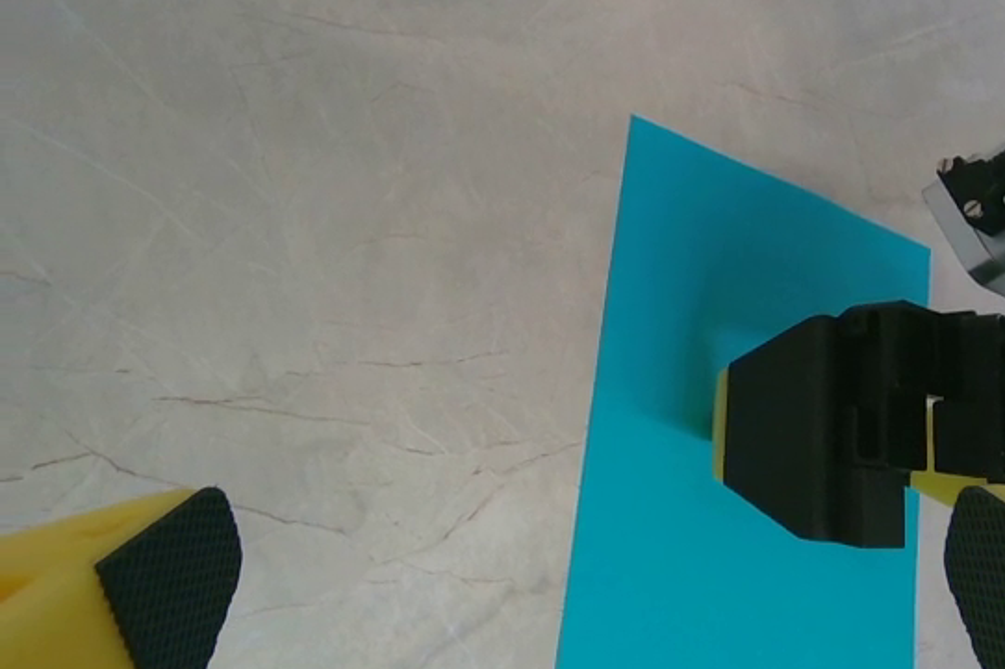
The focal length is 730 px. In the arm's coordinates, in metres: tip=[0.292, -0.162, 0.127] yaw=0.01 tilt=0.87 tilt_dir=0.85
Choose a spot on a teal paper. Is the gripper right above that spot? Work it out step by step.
Teal paper: at (694, 595)
Going straight down, the gripper lands at: (309, 450)
Gap right in the image ≈ 0.131 m
Gap up in the image ≈ -0.057 m
Image right, in the arm's axes = (cos(yaw), sin(yaw)) = (cos(0.01), sin(0.01)) = (1.000, 0.010)
Image up, in the arm's axes = (-sin(yaw), cos(yaw)) = (-0.010, 1.000)
Move = gap right · image right + gap up · image up = 0.131 · (1.000, 0.010) + (-0.057) · (-0.010, 1.000) = (0.132, -0.056) m
Goal = tip + move = (0.292, -0.162) + (0.132, -0.056) = (0.424, -0.218) m
Distance to move = √(0.132² + (-0.056)²) = 0.143 m
Lined up (within 0.02 m)? 0.143 ≥ 0.02, so no
